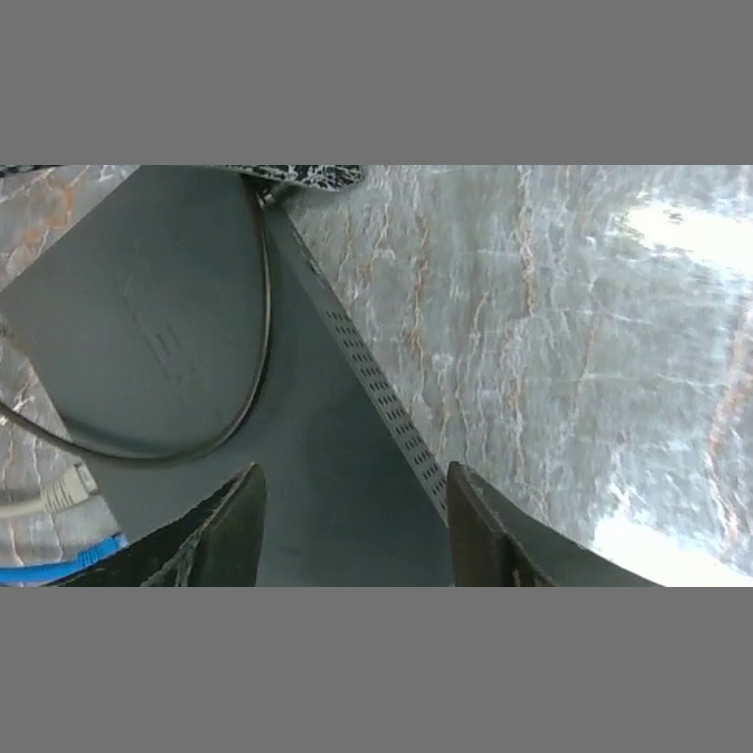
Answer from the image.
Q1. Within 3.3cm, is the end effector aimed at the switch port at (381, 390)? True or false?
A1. true

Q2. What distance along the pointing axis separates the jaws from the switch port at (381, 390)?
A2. 4.0cm

